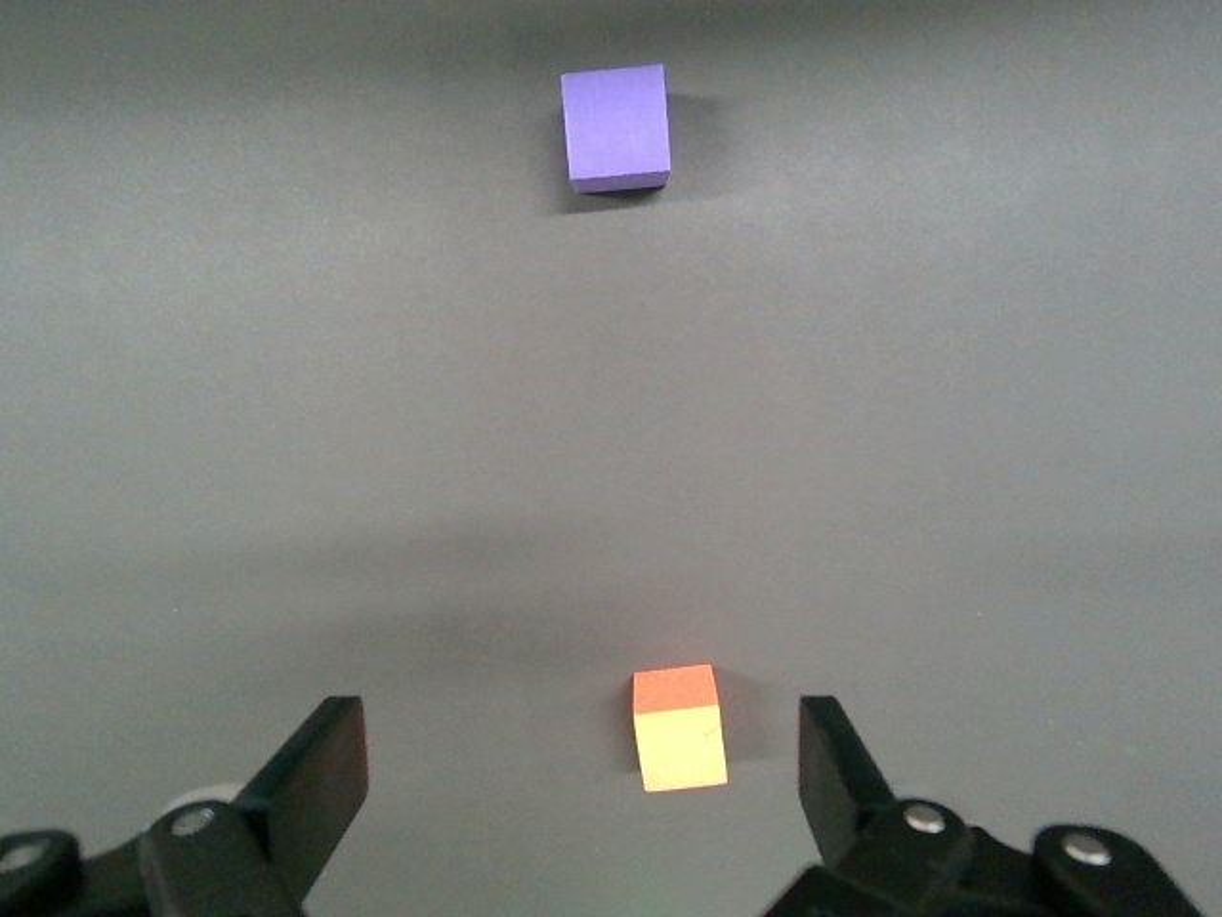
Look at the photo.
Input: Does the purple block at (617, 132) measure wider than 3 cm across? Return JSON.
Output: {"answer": true}
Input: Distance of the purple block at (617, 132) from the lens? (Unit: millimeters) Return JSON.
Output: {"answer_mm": 436}
